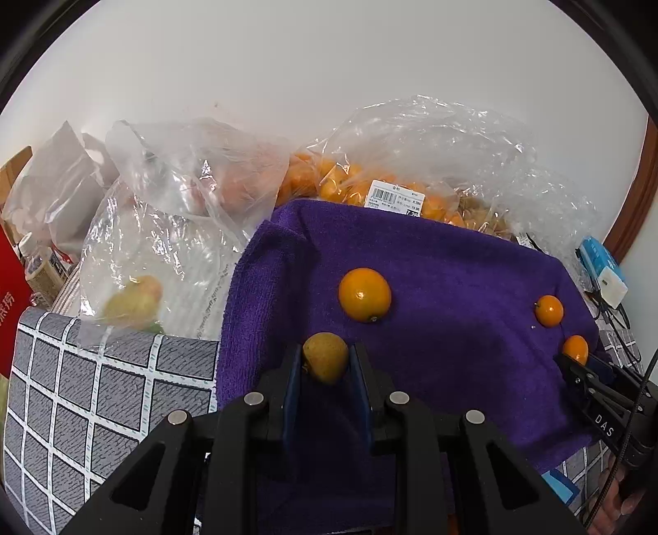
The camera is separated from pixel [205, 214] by 17.8 cm.
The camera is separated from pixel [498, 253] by 21.0 cm.
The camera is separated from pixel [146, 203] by 16.1 cm.
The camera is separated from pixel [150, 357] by 12.0 cm.
